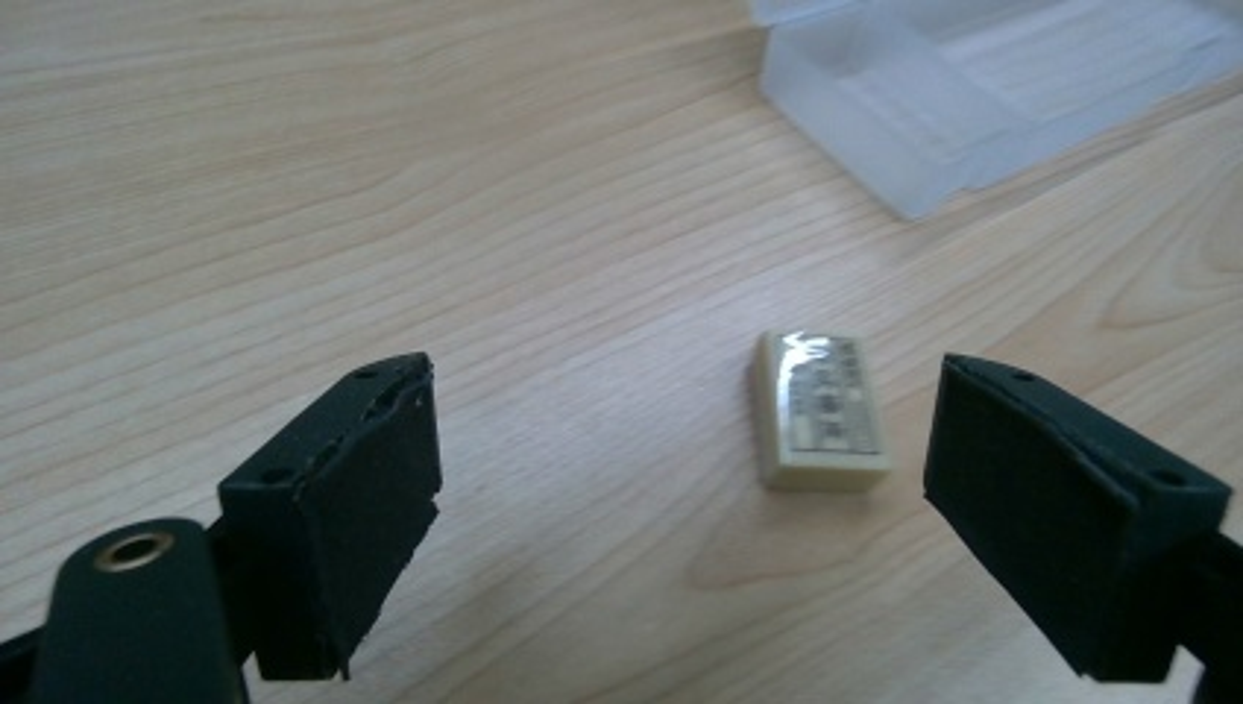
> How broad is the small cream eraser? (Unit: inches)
roughly 1.0 inches
